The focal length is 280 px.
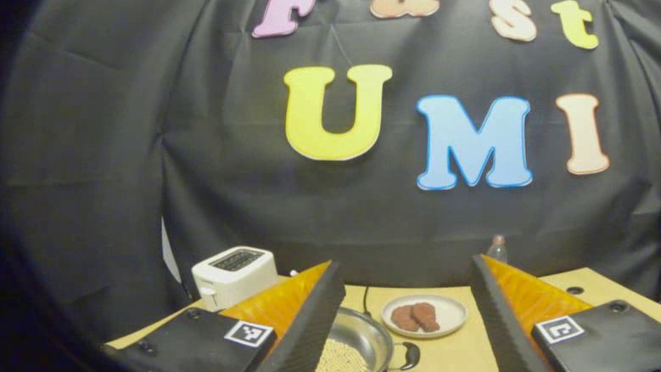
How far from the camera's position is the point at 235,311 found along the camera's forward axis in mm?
102

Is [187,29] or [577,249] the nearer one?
[577,249]

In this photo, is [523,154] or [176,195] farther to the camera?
[176,195]

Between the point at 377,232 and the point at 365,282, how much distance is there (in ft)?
0.655

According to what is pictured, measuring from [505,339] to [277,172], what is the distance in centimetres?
83.8

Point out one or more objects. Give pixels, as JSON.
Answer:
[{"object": "pot", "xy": [358, 358]}]

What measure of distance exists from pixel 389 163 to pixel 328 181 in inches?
7.74

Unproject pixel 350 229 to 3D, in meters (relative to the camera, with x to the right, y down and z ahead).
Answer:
(0.058, 0.154, 0.829)

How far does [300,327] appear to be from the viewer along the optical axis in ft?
0.311

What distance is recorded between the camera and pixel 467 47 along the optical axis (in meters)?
0.712

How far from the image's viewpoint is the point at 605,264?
1.862 feet

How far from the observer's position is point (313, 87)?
32.66 inches

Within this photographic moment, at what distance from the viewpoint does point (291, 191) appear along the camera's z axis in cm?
86.3

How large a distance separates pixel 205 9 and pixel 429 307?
1.577 meters

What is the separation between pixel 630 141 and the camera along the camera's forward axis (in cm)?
52.6

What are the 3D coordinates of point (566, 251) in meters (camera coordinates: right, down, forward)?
(0.751, 0.301, 0.633)

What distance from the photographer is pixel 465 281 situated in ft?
2.460

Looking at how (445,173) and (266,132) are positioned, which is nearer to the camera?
(445,173)
